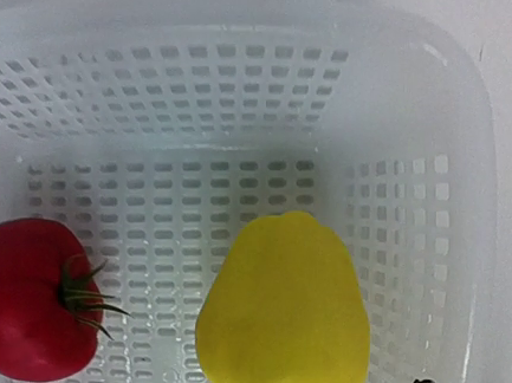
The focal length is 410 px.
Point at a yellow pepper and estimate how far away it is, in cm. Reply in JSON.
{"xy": [283, 315], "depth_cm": 16.2}
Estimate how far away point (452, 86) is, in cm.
13.0
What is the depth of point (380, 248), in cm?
18.1
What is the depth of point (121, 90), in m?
0.163
